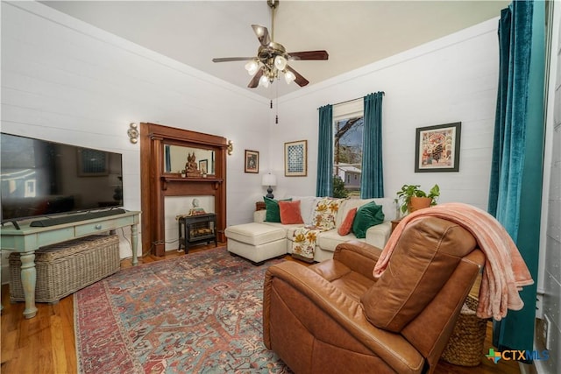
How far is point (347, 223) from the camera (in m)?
2.81
